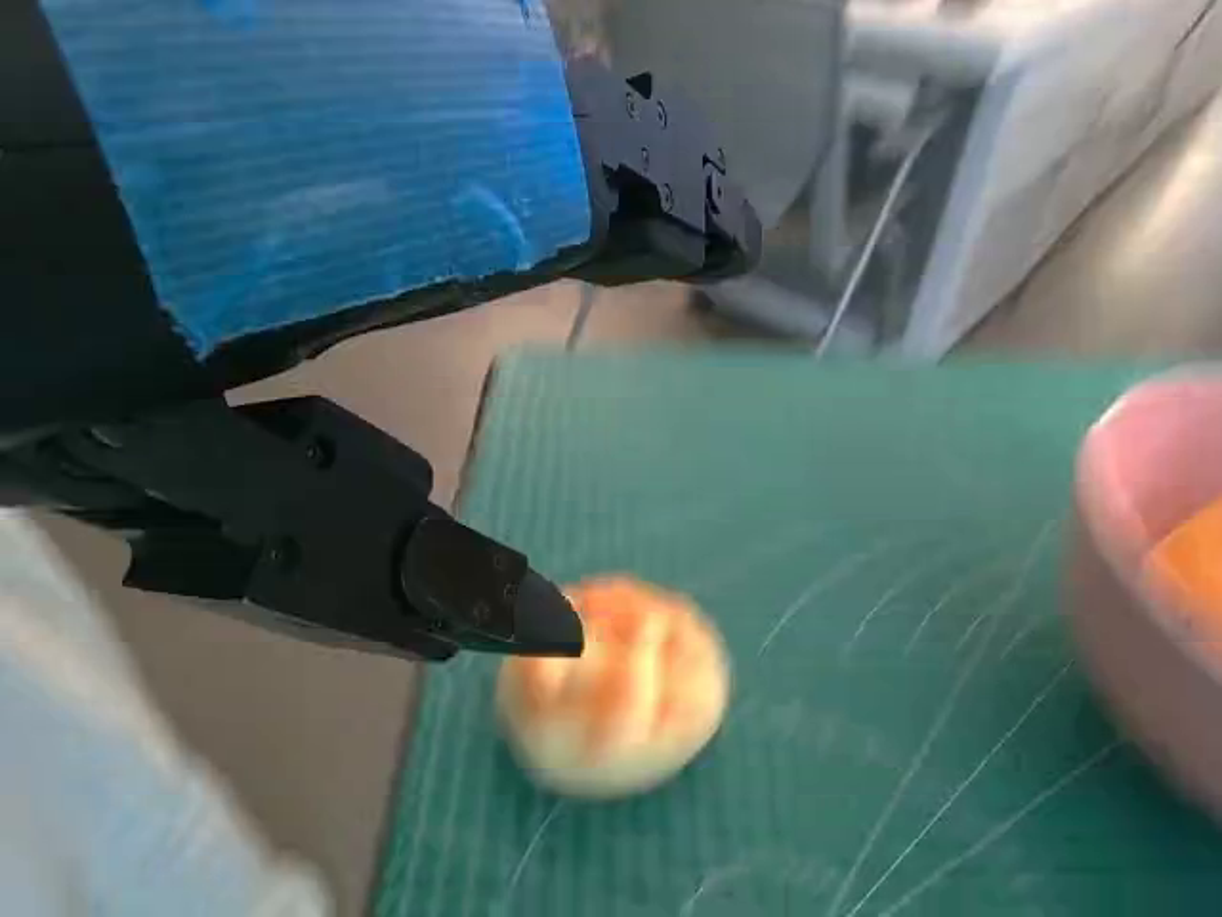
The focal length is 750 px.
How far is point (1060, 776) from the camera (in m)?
0.269
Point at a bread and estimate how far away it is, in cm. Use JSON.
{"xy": [604, 725], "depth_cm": 23.2}
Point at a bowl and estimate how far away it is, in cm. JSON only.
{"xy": [1152, 453], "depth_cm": 30.1}
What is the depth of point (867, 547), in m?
0.352
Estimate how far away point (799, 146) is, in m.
0.846
